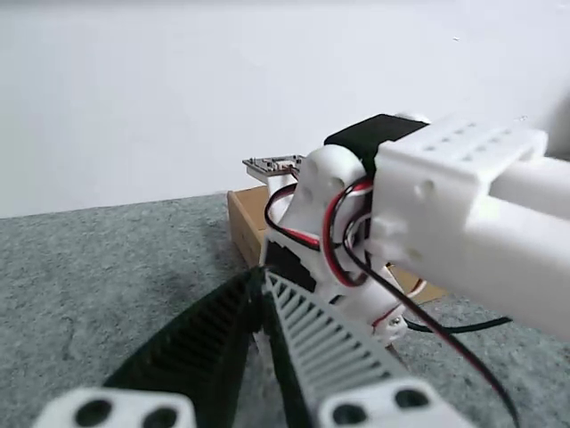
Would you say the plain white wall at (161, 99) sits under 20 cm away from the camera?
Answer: No.
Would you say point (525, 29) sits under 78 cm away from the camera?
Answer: Yes.
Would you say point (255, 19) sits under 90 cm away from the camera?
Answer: Yes.
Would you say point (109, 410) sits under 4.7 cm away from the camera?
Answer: No.
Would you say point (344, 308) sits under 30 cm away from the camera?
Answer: Yes.
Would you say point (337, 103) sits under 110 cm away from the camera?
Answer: Yes.
